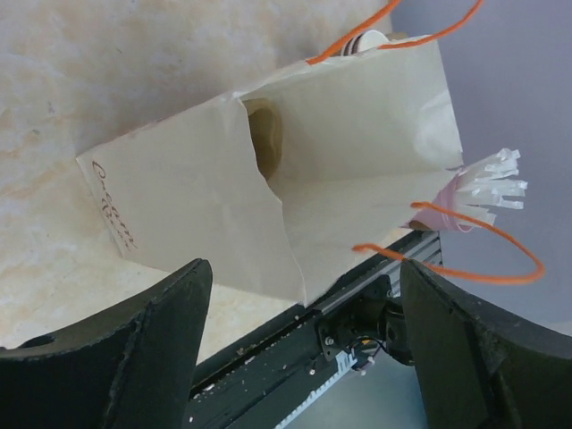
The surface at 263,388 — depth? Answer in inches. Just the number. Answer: 21
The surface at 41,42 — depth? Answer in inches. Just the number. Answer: 14
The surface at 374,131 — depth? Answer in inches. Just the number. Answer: 15
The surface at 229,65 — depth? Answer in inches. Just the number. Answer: 19
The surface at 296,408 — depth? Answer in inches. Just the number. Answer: 22
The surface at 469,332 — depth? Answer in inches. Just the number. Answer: 3
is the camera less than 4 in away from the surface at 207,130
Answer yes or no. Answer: no
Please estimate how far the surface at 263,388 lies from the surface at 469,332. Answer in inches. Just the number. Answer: 20
